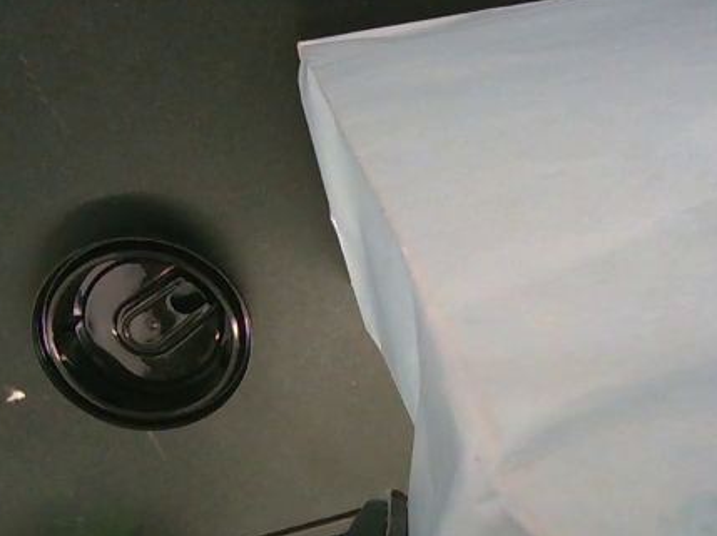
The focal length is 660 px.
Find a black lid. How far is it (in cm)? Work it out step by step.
Position in the image: (142, 338)
Edge pixels: (34, 333), (249, 333)
Size in pixels = 249 - 34 = 215 px
Physical size: about 8.7 cm
Distance = focal length * physical size / size in pixels = 660 * 8.7 / 215 = 26.7 cm
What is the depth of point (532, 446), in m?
0.095
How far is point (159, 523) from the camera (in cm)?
33.1
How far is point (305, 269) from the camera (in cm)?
30.4
